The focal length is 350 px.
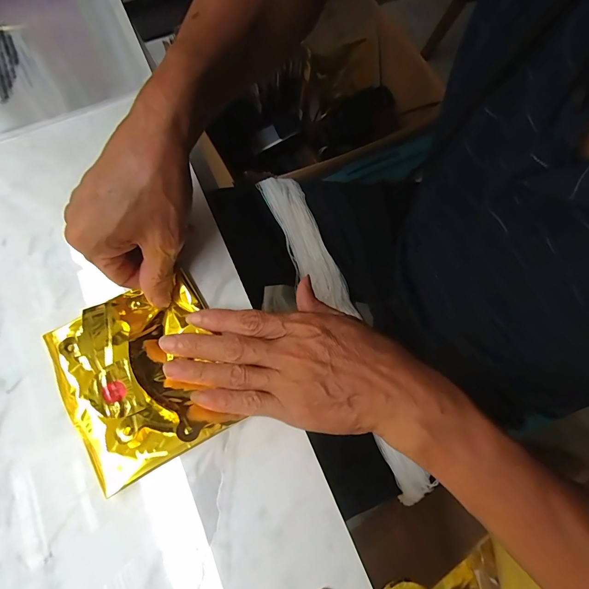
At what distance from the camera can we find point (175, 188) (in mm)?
227

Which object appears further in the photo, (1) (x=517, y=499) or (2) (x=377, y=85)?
(2) (x=377, y=85)

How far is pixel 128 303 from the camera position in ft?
0.92

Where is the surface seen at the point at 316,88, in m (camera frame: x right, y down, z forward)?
(0.050, -0.464, 0.783)

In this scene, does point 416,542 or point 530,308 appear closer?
point 530,308

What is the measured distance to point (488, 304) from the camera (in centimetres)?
30.7

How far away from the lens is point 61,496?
24.9cm

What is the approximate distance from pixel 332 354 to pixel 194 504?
0.478ft

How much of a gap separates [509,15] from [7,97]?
0.43 m

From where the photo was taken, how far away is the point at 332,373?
0.24 m

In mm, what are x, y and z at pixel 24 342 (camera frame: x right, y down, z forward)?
(-216, 39, 279)

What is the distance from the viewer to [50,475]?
25.3 cm

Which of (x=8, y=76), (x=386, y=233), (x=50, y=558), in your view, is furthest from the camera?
(x=386, y=233)

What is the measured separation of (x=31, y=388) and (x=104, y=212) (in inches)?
6.29

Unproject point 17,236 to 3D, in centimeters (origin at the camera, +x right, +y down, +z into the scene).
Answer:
(-23.7, -5.0, 29.8)

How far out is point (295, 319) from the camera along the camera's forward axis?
0.26m

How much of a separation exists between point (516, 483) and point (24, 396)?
35.1 centimetres

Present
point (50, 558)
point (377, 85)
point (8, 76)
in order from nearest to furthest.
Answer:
point (50, 558) → point (8, 76) → point (377, 85)

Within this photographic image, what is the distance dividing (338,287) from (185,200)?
0.33 meters

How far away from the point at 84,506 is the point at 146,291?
15.9 cm

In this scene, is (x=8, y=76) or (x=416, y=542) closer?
(x=8, y=76)

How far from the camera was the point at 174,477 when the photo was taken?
253 millimetres

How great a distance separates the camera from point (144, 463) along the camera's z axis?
0.24 m
